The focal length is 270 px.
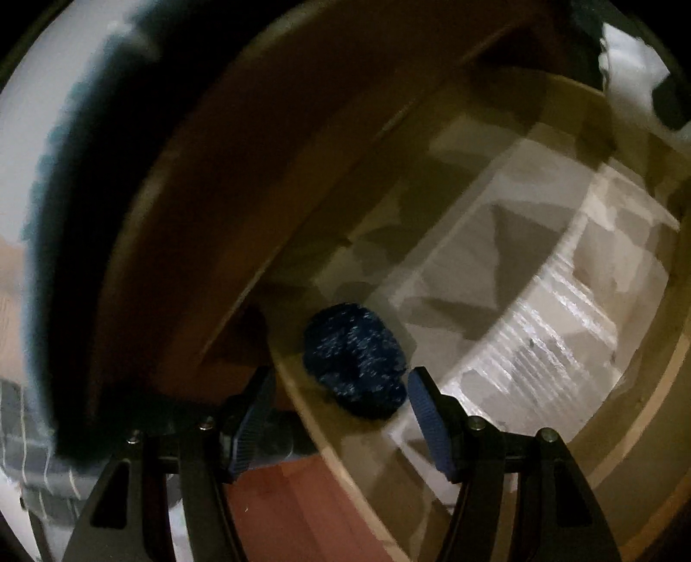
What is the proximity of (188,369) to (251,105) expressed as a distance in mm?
158

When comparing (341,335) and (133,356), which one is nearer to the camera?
(133,356)

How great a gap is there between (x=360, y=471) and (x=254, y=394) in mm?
90

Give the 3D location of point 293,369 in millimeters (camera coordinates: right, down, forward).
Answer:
(-34, 53, 188)

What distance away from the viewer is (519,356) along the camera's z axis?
14.1 centimetres

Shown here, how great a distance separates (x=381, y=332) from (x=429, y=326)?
0.04m

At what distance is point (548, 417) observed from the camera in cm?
11.6

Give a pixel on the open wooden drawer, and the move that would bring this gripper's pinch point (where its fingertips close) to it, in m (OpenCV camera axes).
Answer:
(341, 467), offset (0.001, 0.063, 0.000)

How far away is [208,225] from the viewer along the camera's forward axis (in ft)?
0.34

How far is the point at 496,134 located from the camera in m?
0.19

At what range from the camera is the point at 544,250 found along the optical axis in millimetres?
147

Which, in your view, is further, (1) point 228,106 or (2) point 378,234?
(2) point 378,234

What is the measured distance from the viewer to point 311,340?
0.634 ft

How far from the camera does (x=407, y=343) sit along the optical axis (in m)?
0.19

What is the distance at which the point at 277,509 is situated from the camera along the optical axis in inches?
19.46

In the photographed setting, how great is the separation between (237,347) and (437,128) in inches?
11.66

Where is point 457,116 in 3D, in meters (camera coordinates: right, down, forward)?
(0.130, -0.203, 0.225)

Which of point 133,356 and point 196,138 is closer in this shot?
point 196,138
